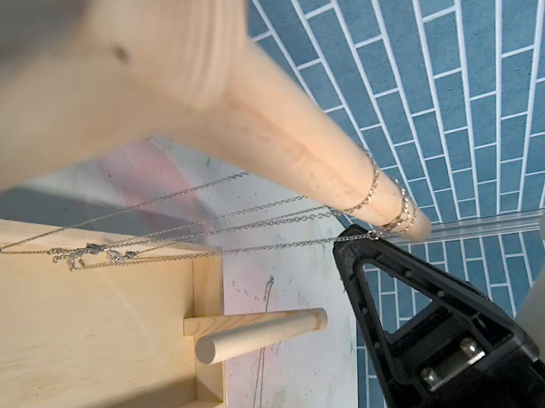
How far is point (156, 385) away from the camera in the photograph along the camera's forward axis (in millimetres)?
329

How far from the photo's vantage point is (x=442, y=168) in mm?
674

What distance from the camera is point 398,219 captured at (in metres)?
0.144

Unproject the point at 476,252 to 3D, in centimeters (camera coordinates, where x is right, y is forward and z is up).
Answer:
(47.2, 82.0, -10.8)

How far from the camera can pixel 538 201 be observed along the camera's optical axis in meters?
0.746

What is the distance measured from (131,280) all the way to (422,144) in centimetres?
51.3

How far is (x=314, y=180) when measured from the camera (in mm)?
82

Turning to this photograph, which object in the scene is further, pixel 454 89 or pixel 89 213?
pixel 454 89

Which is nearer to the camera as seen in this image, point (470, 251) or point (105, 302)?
point (105, 302)

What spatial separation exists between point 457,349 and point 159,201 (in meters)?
0.295

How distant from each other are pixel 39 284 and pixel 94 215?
6.6 cm

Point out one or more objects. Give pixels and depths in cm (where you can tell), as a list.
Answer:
- necklace (227, 252)
- bar (283, 131): 6.5 cm

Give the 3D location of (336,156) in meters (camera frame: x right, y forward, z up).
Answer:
(0.015, 0.083, 0.010)

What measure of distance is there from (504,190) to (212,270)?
2.095ft

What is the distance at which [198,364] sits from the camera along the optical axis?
373 mm

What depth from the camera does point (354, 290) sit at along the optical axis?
0.595 feet

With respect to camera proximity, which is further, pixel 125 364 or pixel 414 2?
pixel 414 2

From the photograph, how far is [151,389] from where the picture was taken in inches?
12.67
